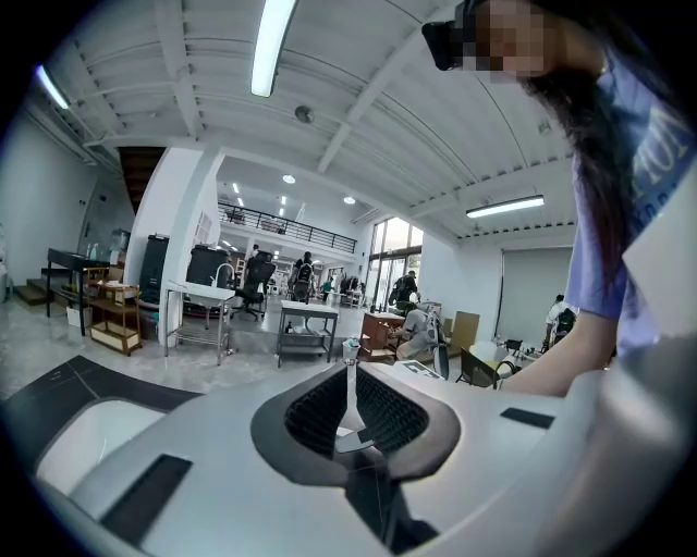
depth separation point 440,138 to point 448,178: 2 feet
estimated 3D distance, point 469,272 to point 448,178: 8 feet
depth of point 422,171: 6 feet
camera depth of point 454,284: 13 feet
